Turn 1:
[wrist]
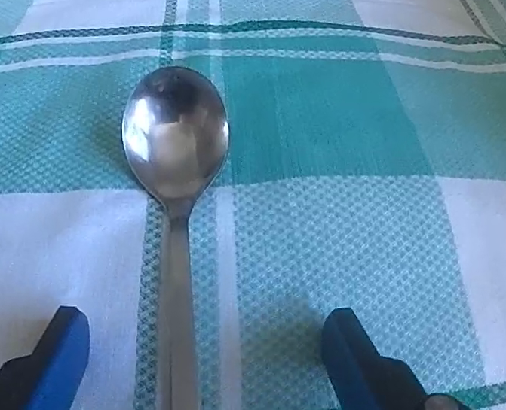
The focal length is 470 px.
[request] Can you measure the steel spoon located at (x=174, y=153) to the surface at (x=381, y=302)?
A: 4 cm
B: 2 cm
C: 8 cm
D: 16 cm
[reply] C
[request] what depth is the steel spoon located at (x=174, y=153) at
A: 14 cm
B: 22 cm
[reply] A
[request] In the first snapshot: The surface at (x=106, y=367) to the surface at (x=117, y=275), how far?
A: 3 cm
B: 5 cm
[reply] A
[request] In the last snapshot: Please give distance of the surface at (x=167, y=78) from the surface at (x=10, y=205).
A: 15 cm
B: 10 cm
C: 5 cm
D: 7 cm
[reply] D
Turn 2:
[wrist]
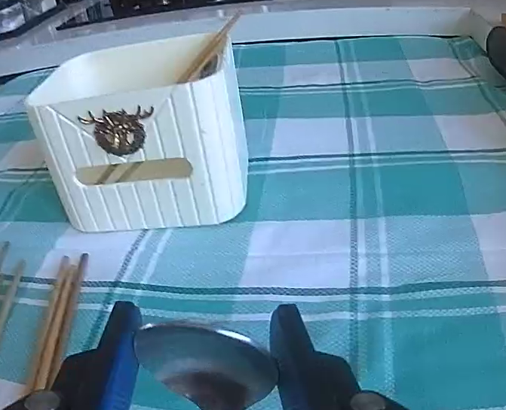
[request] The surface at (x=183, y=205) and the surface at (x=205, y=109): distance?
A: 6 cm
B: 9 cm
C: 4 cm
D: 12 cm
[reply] B
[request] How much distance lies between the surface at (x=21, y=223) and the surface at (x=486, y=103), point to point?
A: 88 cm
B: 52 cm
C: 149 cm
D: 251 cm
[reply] B
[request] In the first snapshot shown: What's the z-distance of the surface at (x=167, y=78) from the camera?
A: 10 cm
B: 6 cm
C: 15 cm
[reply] C
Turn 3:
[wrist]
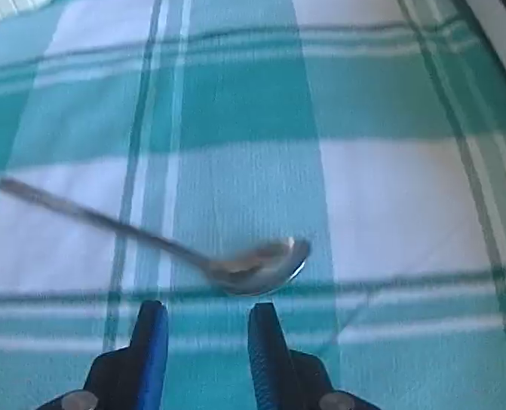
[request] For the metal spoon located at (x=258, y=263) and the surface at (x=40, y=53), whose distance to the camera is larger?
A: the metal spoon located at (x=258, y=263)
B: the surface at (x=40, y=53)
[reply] B
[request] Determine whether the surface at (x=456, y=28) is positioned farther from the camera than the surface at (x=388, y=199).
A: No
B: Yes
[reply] B
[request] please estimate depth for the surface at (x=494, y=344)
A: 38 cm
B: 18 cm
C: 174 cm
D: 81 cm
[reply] B
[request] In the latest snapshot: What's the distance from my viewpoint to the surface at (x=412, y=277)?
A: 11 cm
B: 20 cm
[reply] B
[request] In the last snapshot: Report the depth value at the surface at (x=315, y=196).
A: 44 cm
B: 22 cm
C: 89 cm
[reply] B
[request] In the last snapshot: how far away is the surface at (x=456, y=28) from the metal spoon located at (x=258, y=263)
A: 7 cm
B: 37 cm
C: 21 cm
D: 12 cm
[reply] C
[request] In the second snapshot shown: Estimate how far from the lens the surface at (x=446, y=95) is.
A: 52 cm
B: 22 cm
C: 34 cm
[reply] A
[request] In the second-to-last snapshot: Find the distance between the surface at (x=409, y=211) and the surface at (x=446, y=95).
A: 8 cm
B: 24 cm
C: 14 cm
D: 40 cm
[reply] B
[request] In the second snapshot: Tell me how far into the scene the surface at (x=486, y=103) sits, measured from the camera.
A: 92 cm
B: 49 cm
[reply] B
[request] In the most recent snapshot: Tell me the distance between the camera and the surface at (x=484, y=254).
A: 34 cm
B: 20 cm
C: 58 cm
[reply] B
